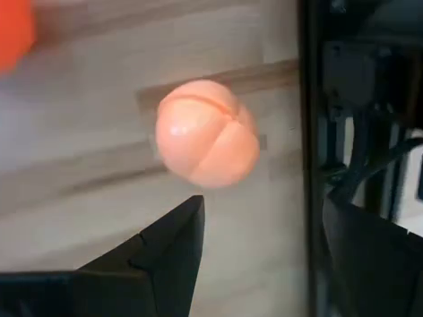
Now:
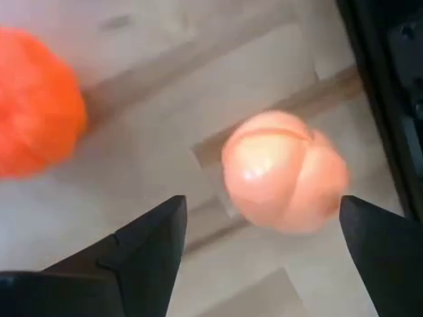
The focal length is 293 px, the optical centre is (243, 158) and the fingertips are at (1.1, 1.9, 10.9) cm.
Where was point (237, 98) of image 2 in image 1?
[185, 58]
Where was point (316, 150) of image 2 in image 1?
[236, 125]
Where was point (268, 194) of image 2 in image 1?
[187, 150]
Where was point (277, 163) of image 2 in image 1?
[201, 127]
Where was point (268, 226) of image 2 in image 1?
[182, 175]
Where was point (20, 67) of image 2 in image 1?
out of view
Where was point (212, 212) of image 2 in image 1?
[141, 153]
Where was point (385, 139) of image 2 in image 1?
[304, 129]
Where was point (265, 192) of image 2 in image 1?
[185, 147]
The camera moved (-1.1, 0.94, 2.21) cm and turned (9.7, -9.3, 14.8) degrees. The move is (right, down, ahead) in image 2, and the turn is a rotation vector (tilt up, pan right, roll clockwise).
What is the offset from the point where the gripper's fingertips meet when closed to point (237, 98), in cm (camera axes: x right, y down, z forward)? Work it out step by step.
Same point in image 1: (185, 58)
Lens distortion: small
Corrected for the turn = (185, 58) rotated by (-9.7, 9.3, -14.8) degrees = (218, 123)
Shift in y = 123 - 98 = 25 px
Pixels from centre = 123 - 158 = -35 px
Depth = (focal length * move down - pixels from centre * move ahead) / shift = (293 * 0.94 - (-35) * 2.21) / 25 = (275.42 - (-77.35)) / 25 = 352.77 / 25 = 14.1 cm
Right of the camera = (x - centre x) * depth / focal length = (237 - 243) * 14.1 / 293 = -0.3 cm
Down from the camera = (y - centre y) * depth / focal length = (98 - 158) * 14.1 / 293 = -2.9 cm
Offset = (right, down, depth) - fingertips = (-0.3, -2.9, 14.1) - (1.1, 1.9, 10.9) = (-1.4, -4.8, 3.2) cm
Between the fingers? no
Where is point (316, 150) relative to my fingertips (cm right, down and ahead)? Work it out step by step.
Same point in image 1: (236, 125)
Lens distortion: small
Corrected for the turn = (236, 125) rotated by (-9.7, 9.3, -14.8) degrees = (281, 171)
Shift in x = 281 - 316 = -35 px
Pixels from centre = 281 - 243 = 38 px
Depth = (focal length * move right - pixels from centre * move ahead) / shift = (293 * (-1.1) - 38 * 2.21) / (-35) = (-322.3 - 83.98) / (-35) = -406.28 / (-35) = 11.6 cm
Right of the camera = (x - centre x) * depth / focal length = (316 - 243) * 11.6 / 293 = 2.9 cm
Down from the camera = (y - centre y) * depth / focal length = (150 - 158) * 11.6 / 293 = -0.3 cm
Offset = (right, down, depth) - fingertips = (2.9, -0.3, 11.6) - (1.1, 1.9, 10.9) = (1.8, -2.2, 0.7) cm
Between the fingers? maybe
